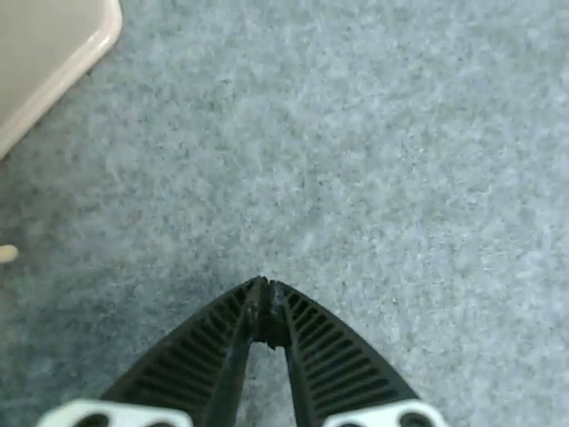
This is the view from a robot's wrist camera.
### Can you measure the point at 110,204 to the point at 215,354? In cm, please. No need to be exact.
8

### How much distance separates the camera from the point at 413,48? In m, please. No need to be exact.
0.15

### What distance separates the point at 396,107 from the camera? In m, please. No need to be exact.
0.15

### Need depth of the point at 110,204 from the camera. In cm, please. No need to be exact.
15

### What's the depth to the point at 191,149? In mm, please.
149

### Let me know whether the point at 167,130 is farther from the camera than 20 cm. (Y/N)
N.

